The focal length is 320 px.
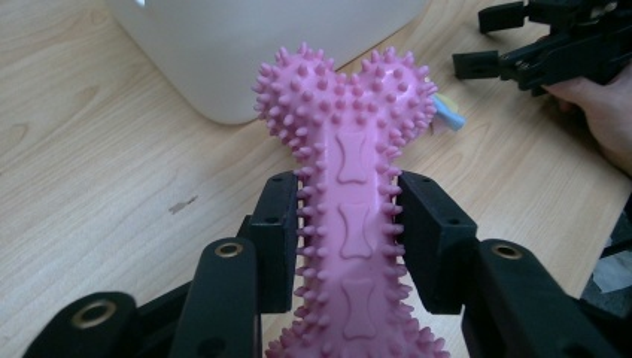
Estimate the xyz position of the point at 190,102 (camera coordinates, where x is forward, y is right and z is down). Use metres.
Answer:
(0.224, -0.087, -0.053)

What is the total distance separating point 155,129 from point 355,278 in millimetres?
211

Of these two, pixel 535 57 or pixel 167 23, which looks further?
pixel 535 57

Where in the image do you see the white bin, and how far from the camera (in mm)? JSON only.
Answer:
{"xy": [246, 45], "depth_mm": 174}

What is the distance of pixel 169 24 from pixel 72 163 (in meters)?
0.126

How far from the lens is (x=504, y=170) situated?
27.6 cm

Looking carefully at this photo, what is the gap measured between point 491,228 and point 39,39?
1.236 ft

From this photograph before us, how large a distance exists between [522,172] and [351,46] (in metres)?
0.183

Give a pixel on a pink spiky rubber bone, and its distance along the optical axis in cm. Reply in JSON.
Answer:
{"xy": [351, 185], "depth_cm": 8.2}

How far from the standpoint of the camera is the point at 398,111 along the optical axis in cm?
9.0

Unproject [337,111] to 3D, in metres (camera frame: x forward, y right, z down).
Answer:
(0.088, 0.006, -0.019)

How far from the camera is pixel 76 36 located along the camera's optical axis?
0.823ft

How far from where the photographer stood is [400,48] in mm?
309

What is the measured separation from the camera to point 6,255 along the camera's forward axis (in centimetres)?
18.8

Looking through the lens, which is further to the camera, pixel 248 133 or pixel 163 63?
pixel 248 133

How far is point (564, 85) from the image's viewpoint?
0.838ft

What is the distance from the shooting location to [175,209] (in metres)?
0.215

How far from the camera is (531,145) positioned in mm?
293

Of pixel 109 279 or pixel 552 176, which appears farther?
pixel 552 176
